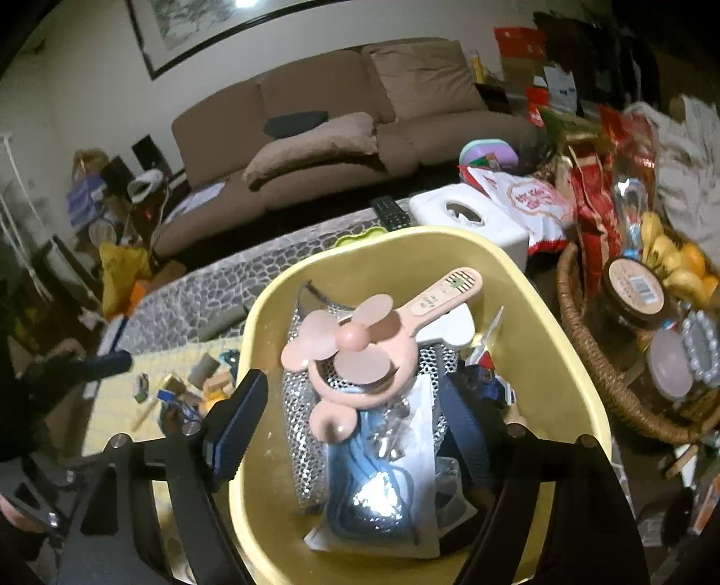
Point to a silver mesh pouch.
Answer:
(311,450)

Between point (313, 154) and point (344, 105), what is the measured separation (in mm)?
627

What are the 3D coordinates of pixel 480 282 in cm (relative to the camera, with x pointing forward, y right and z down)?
(21.1, 10.3, -1.4)

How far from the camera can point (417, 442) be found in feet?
0.53

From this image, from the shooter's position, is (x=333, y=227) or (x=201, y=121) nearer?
(x=333, y=227)

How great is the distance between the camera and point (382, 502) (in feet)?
0.44

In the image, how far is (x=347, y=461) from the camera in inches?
6.25

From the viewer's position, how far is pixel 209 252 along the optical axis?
1.10m

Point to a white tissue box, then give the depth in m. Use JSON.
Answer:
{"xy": [468, 221], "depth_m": 0.325}

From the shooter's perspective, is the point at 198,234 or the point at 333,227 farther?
the point at 198,234

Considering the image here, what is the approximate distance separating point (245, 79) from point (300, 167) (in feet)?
3.14

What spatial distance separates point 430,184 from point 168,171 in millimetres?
1640

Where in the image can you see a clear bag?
(378, 486)

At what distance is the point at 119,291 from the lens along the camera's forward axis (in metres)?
0.91

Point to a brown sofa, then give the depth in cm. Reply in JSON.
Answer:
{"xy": [342, 135], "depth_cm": 84.2}

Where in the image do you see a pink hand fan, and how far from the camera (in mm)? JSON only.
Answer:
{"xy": [360, 347], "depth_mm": 181}

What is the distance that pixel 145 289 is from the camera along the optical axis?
0.99 meters

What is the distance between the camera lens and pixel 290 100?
118.9 cm

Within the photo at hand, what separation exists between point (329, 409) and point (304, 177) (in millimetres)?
922

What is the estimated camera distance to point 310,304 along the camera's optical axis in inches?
9.62

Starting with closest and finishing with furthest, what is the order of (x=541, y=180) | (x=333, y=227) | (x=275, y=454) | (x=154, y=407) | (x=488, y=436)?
(x=488, y=436) → (x=275, y=454) → (x=154, y=407) → (x=541, y=180) → (x=333, y=227)

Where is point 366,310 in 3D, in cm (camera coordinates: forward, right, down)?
(19.9, 0.9, 0.8)

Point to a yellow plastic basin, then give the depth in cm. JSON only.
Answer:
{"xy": [554, 324], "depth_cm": 13.7}
